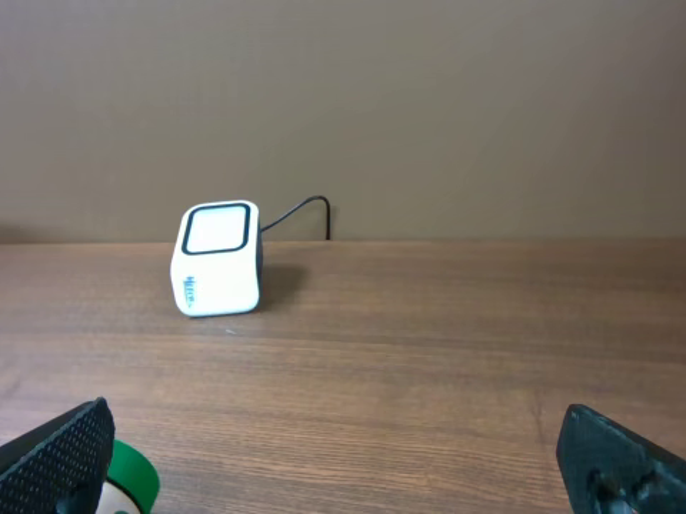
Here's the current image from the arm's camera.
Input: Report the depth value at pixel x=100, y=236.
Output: about 717 millimetres
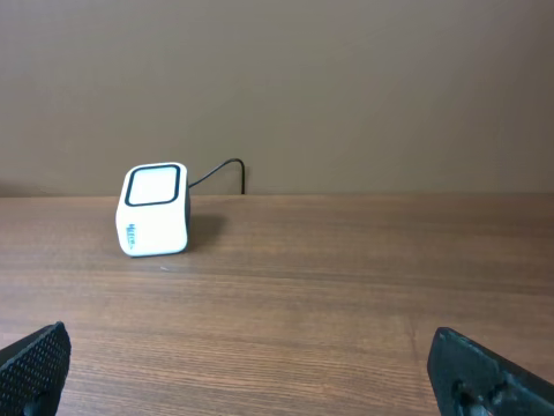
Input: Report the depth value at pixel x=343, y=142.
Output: about 593 millimetres
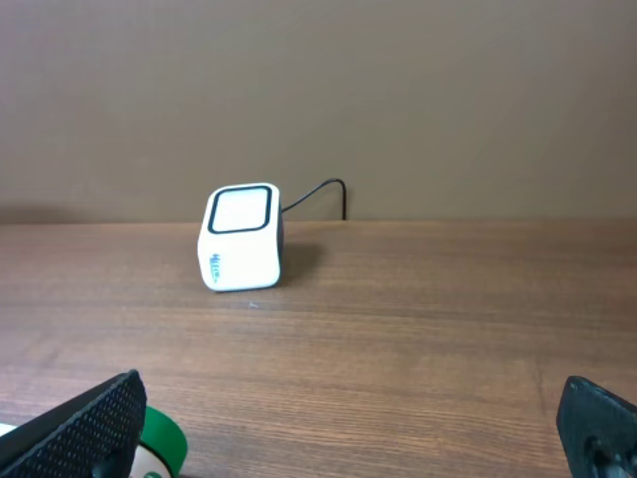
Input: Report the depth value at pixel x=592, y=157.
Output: about 524 millimetres
